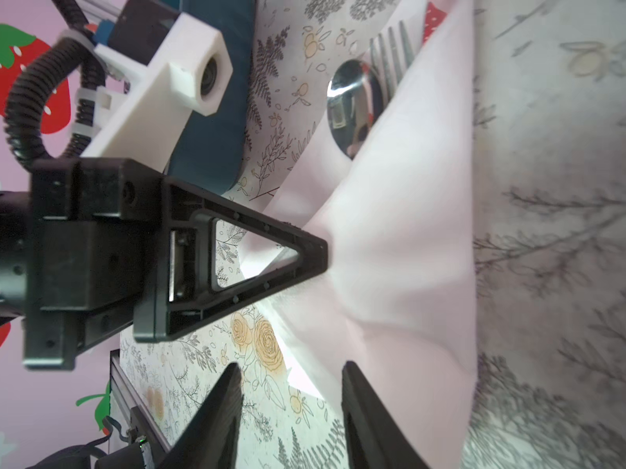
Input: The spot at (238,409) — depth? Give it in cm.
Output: 8.9 centimeters.
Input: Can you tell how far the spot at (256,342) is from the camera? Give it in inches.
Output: 8.4 inches.
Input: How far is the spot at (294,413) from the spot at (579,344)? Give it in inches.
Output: 6.3 inches.
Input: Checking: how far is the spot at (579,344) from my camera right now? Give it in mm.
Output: 96 millimeters.
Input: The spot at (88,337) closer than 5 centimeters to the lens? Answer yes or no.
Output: No.
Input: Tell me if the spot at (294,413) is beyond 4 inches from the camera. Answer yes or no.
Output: Yes.
